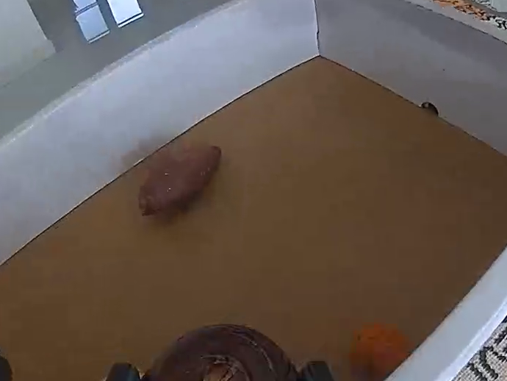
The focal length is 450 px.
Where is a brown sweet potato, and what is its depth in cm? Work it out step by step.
Location: (178, 176)
Endpoints: (143, 181), (211, 176)
Size in pixels = sqrt((211 - 143)^2 + (181 - 176)^2) = 68 px
True size: about 5.2 cm
Distance from the camera = focal length * true size / size in pixels = 450 * 5.2 / 68 = 34.4 cm
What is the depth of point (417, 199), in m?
0.308
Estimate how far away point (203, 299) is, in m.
0.304
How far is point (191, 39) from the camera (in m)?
0.342
